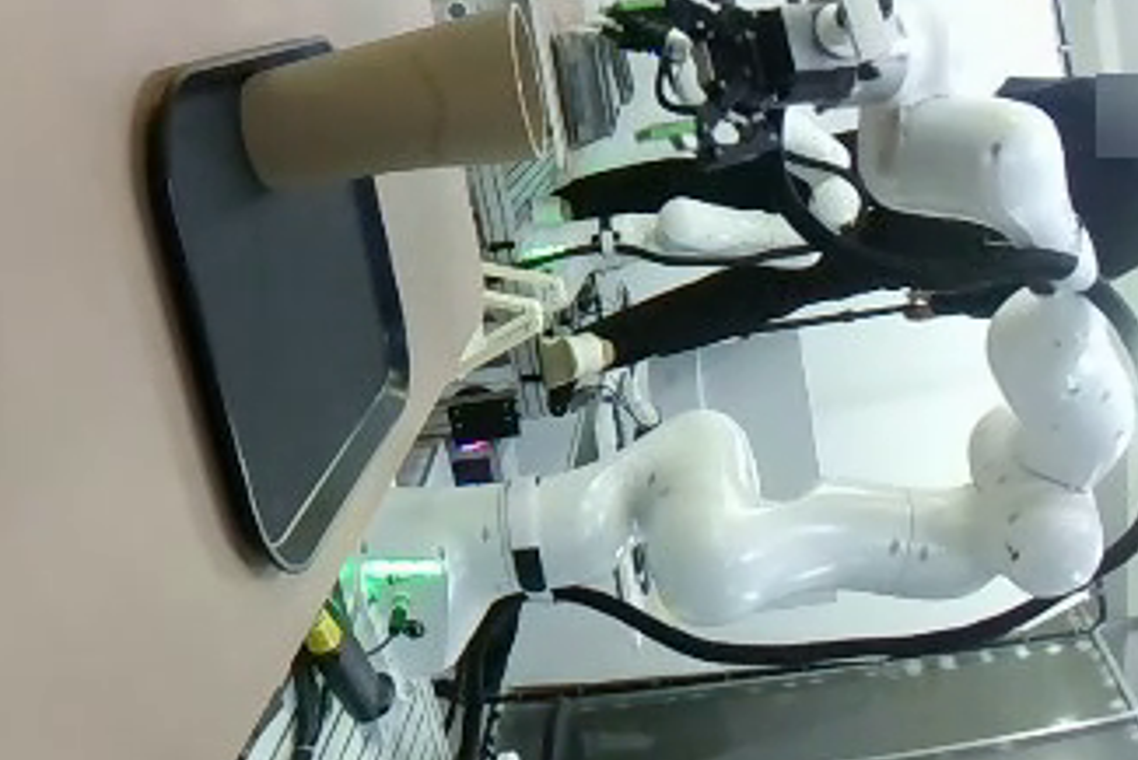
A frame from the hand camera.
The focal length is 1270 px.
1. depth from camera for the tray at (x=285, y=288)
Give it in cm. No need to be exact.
The tray at (x=285, y=288) sits about 76 cm away.
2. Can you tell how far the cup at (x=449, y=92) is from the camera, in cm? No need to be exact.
Looks like 62 cm.
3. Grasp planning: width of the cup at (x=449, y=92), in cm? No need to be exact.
I'd say 7 cm.
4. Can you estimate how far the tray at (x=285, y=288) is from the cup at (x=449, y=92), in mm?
It's about 193 mm.
